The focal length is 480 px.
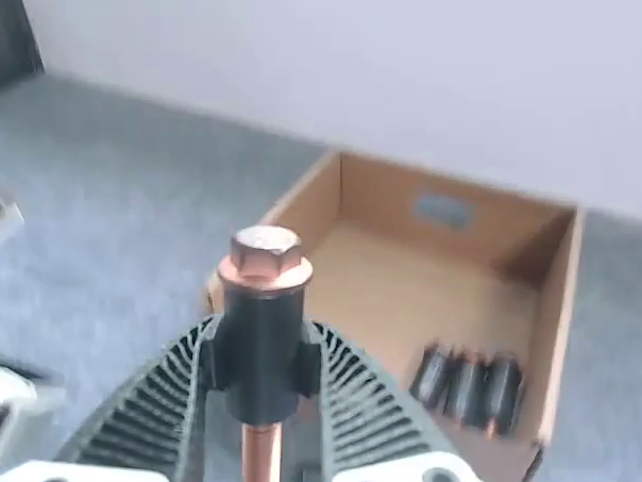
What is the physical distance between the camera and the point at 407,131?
0.498 m

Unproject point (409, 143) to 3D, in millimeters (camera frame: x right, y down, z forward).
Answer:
(94, -103, 504)

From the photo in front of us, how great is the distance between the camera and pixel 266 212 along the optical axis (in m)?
0.464

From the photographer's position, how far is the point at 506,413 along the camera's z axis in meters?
0.270

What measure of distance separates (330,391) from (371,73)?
438 mm

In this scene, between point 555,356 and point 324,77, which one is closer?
point 555,356

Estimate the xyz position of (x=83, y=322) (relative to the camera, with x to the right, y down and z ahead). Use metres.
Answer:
(-0.173, 0.060, 0.351)

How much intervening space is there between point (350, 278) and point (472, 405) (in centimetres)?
13.8

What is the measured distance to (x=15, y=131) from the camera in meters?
0.599

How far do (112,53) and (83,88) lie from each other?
0.302 feet

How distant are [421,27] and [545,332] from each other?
0.962ft

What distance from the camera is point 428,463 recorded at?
76 mm

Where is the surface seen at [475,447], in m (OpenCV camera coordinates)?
(0.071, 0.095, 0.222)

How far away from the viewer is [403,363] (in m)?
0.317

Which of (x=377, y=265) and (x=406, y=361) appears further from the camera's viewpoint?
(x=377, y=265)

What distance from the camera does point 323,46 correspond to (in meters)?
0.492

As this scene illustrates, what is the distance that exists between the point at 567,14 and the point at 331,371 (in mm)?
389

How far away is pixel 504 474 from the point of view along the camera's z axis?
0.733ft

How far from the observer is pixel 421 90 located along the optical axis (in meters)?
0.467

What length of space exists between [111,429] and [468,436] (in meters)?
0.180

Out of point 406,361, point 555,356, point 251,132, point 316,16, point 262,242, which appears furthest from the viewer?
point 251,132

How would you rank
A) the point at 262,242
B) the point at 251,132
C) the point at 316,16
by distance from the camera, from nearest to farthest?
the point at 262,242, the point at 316,16, the point at 251,132

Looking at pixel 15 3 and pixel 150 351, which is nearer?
pixel 150 351
